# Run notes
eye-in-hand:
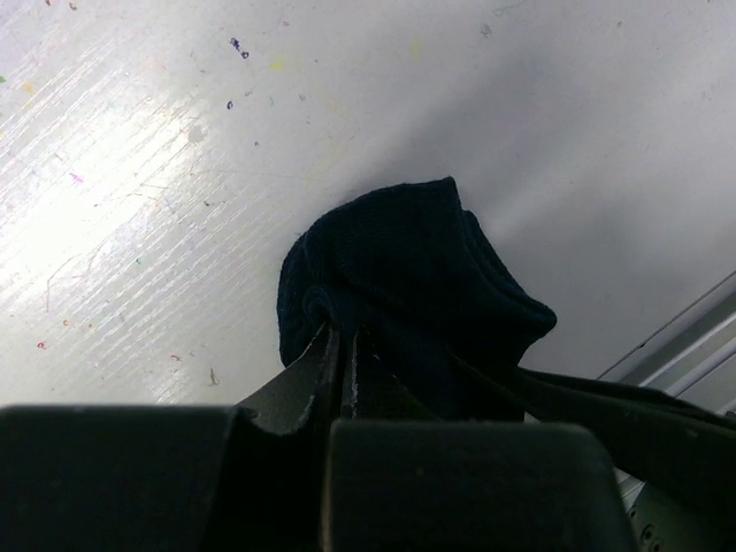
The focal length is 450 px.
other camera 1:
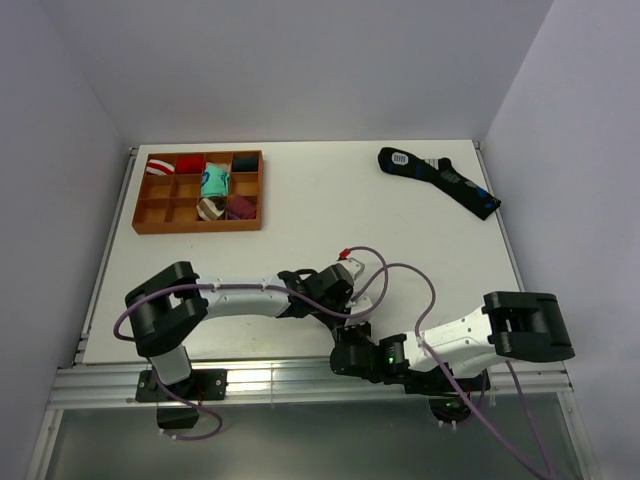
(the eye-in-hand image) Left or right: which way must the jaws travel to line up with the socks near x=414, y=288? right
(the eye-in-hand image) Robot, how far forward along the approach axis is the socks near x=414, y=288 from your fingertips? 0.014 metres
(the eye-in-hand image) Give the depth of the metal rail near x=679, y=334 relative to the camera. 0.188 metres
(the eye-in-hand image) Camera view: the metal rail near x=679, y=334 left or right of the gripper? right
